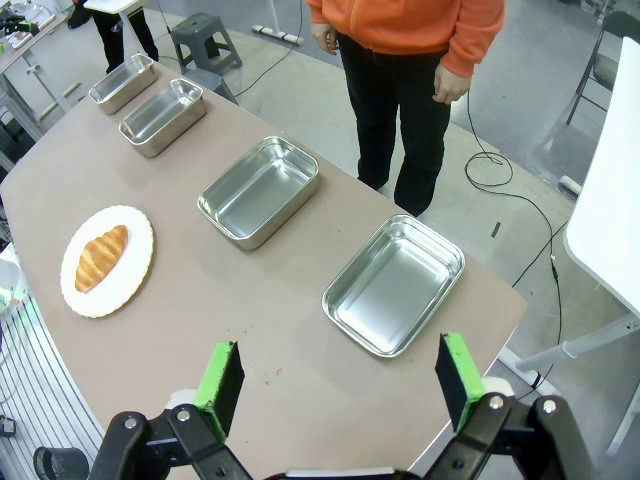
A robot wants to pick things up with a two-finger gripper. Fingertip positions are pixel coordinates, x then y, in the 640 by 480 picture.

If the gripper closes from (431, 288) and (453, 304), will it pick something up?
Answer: Yes

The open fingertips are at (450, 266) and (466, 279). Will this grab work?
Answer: No

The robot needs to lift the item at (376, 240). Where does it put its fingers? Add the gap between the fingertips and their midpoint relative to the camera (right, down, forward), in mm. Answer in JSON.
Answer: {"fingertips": [[348, 254], [381, 264]], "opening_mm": 50, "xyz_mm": [63, 17, 514]}

